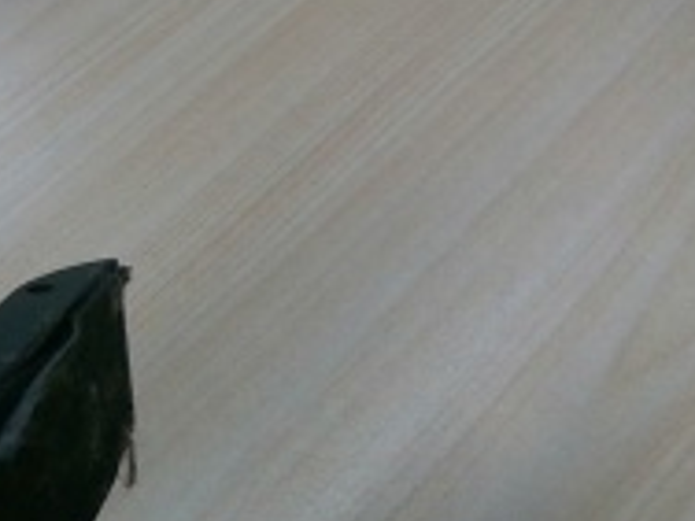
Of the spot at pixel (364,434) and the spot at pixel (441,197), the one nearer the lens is the spot at pixel (364,434).
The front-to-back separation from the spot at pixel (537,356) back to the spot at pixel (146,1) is 79 millimetres.
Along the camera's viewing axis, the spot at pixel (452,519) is 136 millimetres out.
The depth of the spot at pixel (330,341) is 159 millimetres.
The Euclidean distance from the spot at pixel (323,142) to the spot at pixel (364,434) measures 72 millimetres.
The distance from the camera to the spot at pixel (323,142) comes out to 187 millimetres.
